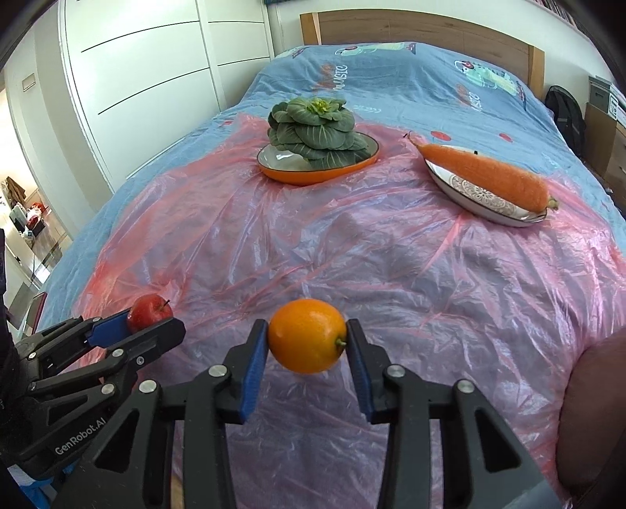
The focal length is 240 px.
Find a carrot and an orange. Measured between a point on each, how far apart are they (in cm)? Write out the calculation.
Carrot: at (485, 174), depth ~ 21.1 cm
Orange: at (307, 335), depth ~ 10.2 cm
Difference across the image ~ 25.1 cm
Depth difference = 21.1 - 10.2 = 10.9 cm
Straight-line distance = sqrt(difference across the image**2 + depth difference**2) = sqrt(25.1**2 + 10.9**2) = 27.4 cm
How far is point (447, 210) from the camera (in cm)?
21.3
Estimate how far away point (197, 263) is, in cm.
20.6
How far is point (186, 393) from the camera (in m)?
0.069
